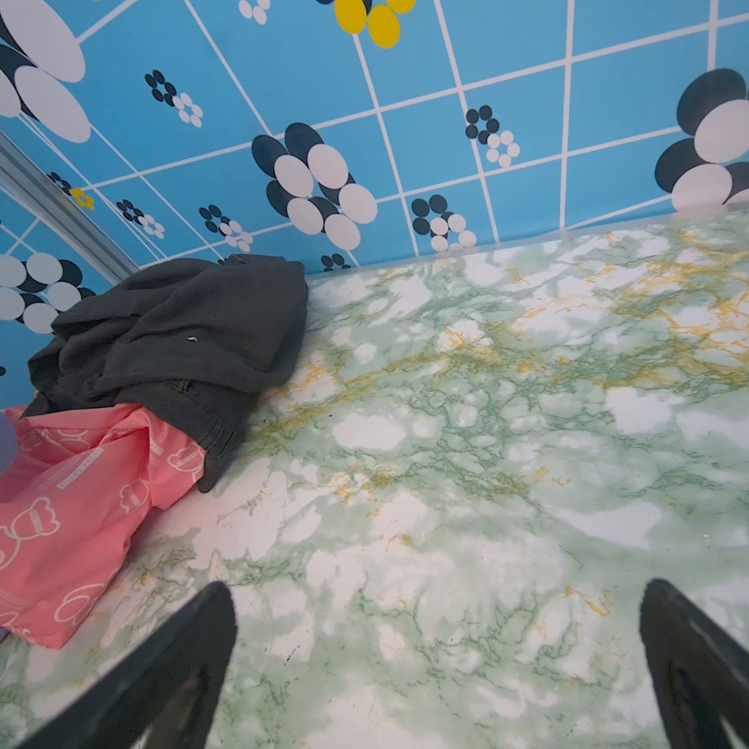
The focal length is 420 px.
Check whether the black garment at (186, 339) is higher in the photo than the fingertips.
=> yes
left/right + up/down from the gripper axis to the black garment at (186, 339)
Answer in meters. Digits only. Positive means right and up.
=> [-0.252, -0.087]
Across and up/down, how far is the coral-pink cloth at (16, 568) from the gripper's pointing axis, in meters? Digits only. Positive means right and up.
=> [-0.307, -0.179]
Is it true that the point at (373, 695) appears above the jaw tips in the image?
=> no
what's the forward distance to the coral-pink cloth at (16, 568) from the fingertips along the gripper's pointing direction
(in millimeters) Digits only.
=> 154
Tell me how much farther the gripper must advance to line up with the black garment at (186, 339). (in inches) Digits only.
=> 13.3
